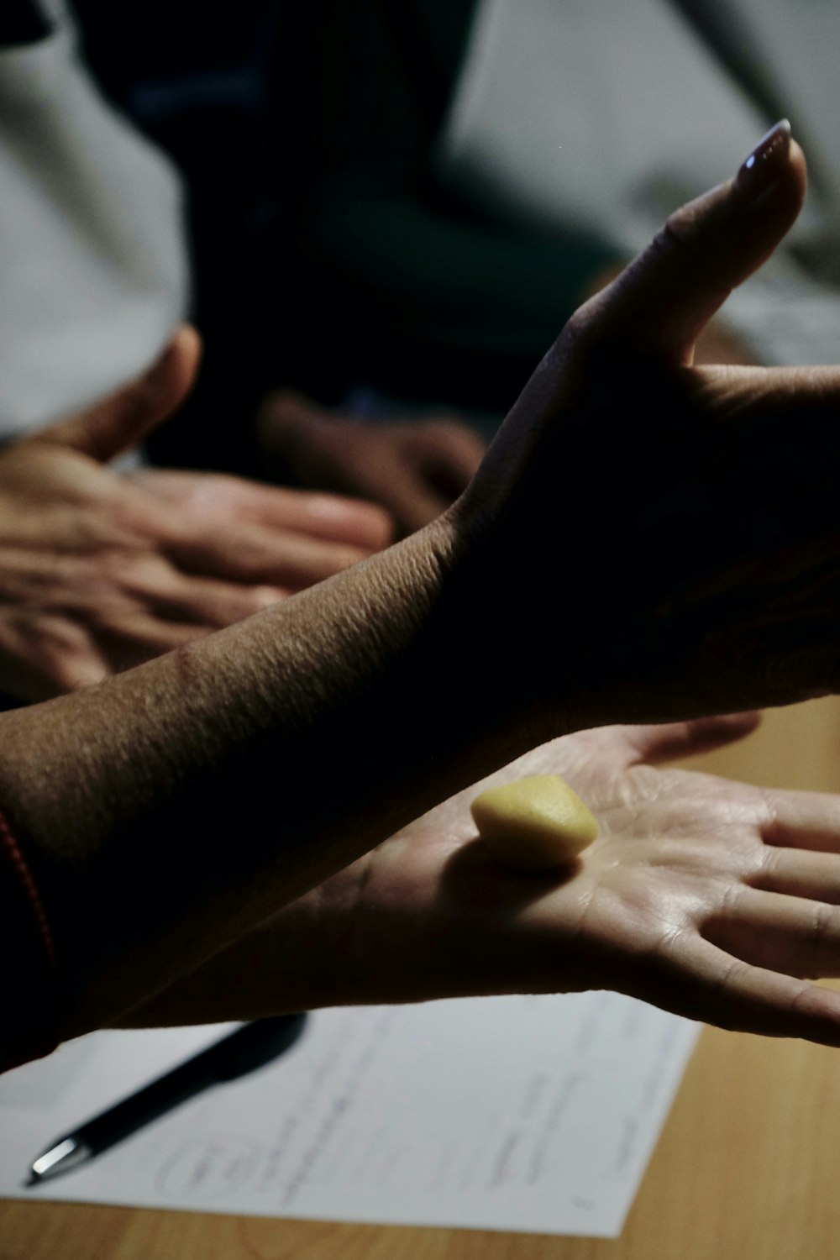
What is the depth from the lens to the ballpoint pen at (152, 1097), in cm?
99.1
